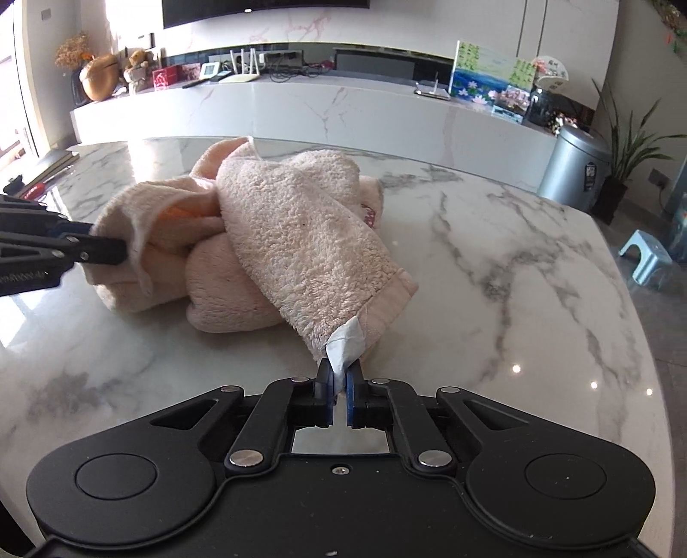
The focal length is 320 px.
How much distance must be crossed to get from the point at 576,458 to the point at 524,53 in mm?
1673

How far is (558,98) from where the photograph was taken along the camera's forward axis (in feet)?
3.425

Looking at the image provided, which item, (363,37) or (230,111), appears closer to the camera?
(363,37)

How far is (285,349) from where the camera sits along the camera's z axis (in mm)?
213

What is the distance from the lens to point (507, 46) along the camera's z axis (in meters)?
1.007

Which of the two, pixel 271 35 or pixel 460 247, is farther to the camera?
pixel 271 35

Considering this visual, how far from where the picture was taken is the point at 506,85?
3.672 ft

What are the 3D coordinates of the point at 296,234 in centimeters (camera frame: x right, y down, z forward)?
(-2.3, -2.8, 16.3)

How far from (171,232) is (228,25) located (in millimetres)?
1790

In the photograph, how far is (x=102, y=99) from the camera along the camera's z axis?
1436mm

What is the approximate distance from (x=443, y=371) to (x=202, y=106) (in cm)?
171.3

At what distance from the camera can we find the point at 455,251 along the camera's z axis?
295 mm

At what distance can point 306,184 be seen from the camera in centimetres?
19.3

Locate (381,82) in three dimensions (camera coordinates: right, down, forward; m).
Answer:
(0.188, -0.975, 1.293)

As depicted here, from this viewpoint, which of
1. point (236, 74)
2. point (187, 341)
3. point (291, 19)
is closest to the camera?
point (187, 341)

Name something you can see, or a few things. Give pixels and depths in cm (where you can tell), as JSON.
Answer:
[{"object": "white care label", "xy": [345, 341], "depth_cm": 12.9}, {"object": "small blue stool", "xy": [649, 253]}]

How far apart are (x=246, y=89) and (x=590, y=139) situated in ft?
4.949

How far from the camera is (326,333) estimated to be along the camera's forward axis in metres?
0.136
